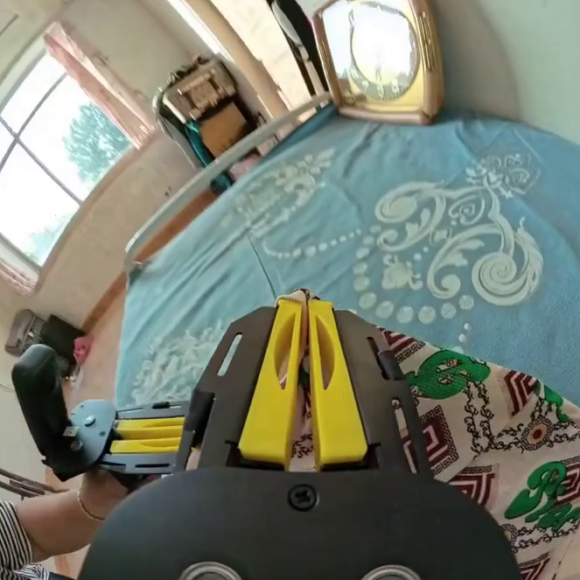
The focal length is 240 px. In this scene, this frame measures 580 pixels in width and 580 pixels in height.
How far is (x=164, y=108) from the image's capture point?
165.8cm

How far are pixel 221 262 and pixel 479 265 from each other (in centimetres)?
47.6

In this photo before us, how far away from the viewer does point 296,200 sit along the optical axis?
52.0 centimetres

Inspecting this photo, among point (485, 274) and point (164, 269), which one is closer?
point (485, 274)

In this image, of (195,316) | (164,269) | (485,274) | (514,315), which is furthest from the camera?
(164,269)

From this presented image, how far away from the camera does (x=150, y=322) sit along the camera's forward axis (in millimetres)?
555

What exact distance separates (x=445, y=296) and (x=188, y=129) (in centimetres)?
244.0

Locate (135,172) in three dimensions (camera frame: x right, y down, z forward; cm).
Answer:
(-184.9, -141.8, 242.5)

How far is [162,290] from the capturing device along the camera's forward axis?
61.7 centimetres

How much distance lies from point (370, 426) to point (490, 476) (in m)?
0.17

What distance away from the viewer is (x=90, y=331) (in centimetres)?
309.0

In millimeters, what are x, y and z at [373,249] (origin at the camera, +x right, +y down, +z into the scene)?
(117, -58, 329)

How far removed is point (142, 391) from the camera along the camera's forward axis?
42.0 centimetres

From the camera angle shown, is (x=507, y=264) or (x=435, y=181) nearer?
(x=507, y=264)

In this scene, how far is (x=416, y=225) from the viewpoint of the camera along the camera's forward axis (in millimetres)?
313

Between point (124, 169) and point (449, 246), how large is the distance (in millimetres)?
3301

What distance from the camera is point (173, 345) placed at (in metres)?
0.45

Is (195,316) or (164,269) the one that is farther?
(164,269)

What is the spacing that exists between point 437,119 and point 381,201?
316 millimetres

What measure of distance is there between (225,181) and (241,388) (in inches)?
98.06

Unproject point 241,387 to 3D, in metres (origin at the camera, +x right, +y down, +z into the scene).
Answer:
(-0.016, 0.031, 0.073)

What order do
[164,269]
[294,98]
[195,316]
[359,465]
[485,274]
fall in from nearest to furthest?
[359,465] → [485,274] → [195,316] → [164,269] → [294,98]

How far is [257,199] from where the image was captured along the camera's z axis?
24.57 inches
